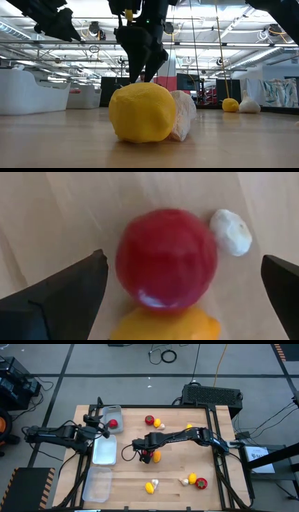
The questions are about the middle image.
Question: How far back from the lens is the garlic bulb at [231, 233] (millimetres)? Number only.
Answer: 153

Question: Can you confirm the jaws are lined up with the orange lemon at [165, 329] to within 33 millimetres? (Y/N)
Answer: N.

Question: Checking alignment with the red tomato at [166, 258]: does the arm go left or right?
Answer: left

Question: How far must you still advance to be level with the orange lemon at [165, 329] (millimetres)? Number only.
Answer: 15

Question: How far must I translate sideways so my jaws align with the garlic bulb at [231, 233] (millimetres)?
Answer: right by 33

